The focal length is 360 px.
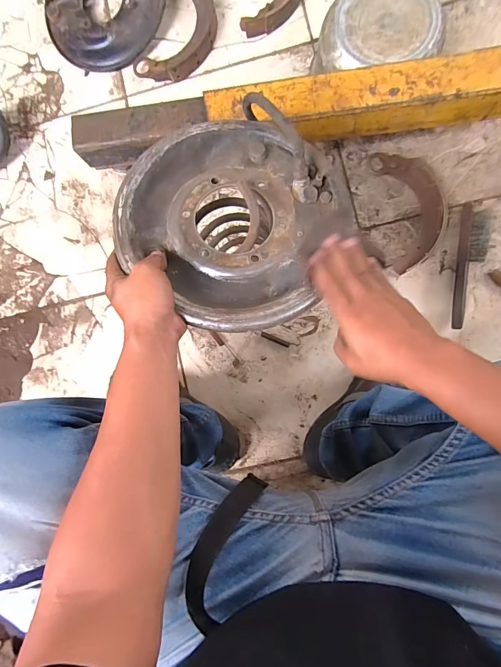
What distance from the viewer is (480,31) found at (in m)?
0.690

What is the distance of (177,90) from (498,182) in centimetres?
66.3

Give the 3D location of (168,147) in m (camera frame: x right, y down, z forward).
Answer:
(-0.100, -0.225, 0.435)

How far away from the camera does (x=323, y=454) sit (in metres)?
0.591

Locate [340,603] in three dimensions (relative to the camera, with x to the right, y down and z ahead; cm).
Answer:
(7.0, 20.9, 27.9)

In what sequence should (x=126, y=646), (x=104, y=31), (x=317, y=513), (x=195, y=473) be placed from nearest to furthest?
(x=126, y=646) → (x=317, y=513) → (x=195, y=473) → (x=104, y=31)

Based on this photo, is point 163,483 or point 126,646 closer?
point 126,646

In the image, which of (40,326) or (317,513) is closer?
(317,513)

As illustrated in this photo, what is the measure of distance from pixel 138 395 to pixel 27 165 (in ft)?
2.417

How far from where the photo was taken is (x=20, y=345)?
2.517 feet

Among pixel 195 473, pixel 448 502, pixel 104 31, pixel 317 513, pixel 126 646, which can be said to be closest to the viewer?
pixel 126 646

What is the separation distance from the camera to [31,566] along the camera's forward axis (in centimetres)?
26.9

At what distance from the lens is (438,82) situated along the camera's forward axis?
0.532 metres

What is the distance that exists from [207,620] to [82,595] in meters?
0.126

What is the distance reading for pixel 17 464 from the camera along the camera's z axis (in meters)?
0.282

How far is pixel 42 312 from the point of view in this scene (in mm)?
763

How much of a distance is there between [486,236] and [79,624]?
0.752 metres

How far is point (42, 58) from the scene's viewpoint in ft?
2.543

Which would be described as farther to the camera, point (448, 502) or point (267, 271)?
point (267, 271)

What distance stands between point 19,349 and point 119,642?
69.6cm

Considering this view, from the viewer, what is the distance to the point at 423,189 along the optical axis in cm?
66.1

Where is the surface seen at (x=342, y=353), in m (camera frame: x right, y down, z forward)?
(0.097, 0.021, 0.378)

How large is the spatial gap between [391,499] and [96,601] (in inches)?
10.13
